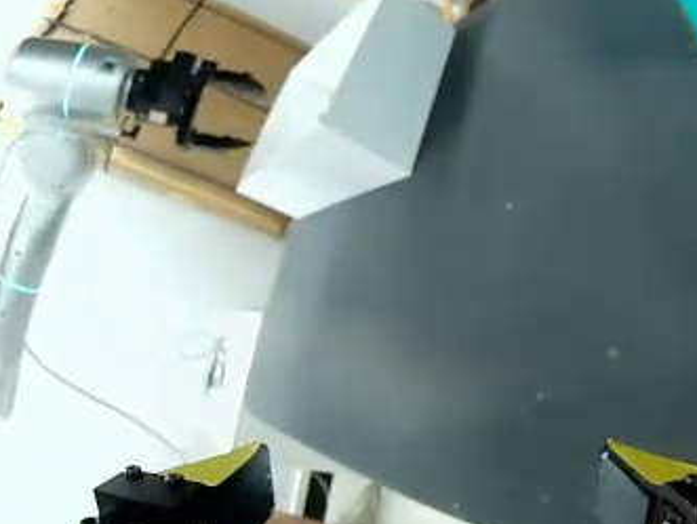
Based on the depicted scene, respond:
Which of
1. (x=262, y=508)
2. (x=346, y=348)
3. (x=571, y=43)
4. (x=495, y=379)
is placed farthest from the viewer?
(x=346, y=348)

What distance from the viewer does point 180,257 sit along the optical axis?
1.567m

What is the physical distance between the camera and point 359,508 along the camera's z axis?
1508 mm

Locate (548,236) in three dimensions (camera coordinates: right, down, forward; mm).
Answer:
(163, -23, 341)

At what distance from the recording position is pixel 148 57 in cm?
145.2

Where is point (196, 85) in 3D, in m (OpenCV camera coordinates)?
(-0.204, -0.227, 0.526)

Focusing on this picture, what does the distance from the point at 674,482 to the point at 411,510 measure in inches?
59.25

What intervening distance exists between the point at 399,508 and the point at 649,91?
58.71 inches

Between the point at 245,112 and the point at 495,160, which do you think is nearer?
the point at 495,160

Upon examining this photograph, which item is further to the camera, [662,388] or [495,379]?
[495,379]

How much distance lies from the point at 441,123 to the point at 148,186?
4.142ft

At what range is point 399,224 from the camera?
560 millimetres

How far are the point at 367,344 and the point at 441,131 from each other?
11.27 inches

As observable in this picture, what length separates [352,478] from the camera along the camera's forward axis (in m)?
1.612

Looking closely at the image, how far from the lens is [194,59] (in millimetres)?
510

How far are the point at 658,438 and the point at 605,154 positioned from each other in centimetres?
23.1

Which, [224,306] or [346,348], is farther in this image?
[224,306]

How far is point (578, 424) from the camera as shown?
256 mm

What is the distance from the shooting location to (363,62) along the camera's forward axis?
1.813 feet

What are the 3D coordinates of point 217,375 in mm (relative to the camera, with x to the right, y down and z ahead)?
(-481, 394, 1527)

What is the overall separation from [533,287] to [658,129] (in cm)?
16.8

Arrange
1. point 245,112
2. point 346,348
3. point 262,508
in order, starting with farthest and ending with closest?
point 245,112
point 346,348
point 262,508

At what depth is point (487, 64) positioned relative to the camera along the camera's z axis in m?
0.529
